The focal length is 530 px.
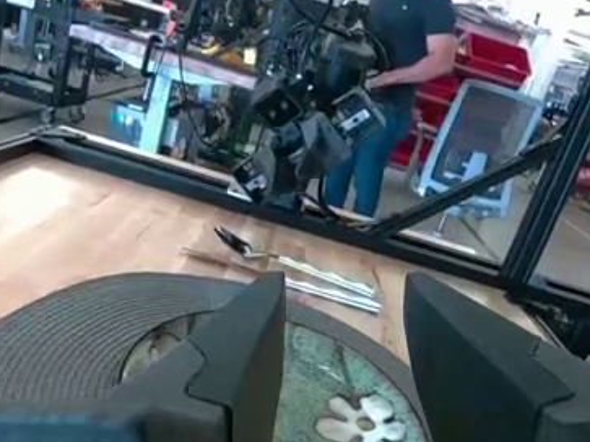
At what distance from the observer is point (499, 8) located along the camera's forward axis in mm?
3981

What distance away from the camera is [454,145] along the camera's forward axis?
2715mm

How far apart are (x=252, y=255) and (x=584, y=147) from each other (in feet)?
1.54

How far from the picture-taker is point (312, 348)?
440 millimetres

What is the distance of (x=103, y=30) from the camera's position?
218.9 cm

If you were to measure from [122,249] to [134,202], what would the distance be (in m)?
0.14

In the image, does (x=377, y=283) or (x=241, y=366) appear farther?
(x=377, y=283)

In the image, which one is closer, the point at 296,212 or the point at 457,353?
the point at 457,353

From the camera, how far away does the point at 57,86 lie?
11.130ft

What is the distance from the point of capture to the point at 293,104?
1.894 feet

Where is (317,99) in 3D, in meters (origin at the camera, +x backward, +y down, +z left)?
(-0.600, -0.139, -0.026)

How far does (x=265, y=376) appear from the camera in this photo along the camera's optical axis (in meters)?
0.08

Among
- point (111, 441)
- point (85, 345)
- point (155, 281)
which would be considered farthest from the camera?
point (155, 281)

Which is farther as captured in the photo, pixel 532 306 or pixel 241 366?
pixel 532 306

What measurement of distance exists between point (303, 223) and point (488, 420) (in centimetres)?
70.6

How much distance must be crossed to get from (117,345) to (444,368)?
0.36 m

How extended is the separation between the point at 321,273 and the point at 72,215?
296mm

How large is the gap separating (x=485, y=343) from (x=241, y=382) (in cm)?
3.4

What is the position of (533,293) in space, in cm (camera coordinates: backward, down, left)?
(-75.5, 10.3, -34.2)

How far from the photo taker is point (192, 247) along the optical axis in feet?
1.98

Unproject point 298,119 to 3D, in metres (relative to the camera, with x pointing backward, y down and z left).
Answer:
(-0.589, -0.115, -0.003)

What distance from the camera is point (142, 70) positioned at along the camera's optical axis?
215.9 centimetres

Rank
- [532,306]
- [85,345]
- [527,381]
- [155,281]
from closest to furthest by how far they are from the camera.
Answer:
[527,381] → [85,345] → [155,281] → [532,306]
